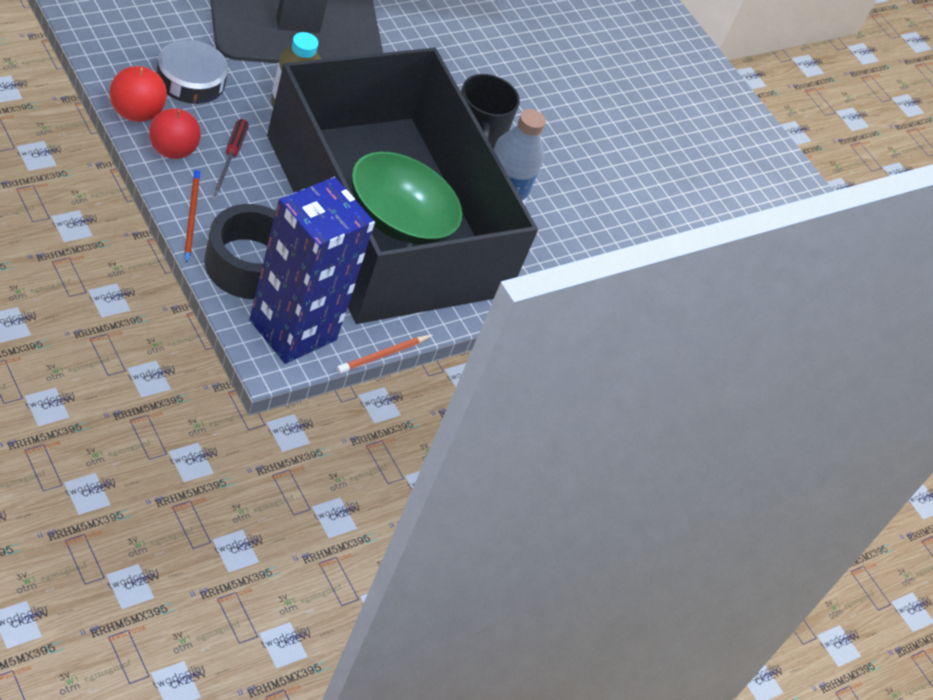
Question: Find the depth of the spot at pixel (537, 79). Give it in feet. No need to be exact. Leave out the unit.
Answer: 7

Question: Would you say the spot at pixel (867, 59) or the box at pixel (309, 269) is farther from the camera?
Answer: spot at pixel (867, 59)

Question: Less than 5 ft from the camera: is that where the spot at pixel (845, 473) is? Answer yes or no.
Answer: no

